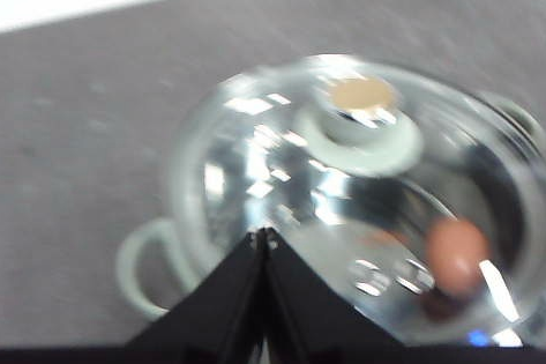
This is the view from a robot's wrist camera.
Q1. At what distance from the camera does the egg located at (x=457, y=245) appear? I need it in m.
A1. 0.340 m

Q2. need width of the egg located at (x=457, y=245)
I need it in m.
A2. 0.040 m

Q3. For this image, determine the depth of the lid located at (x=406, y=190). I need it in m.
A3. 0.400 m

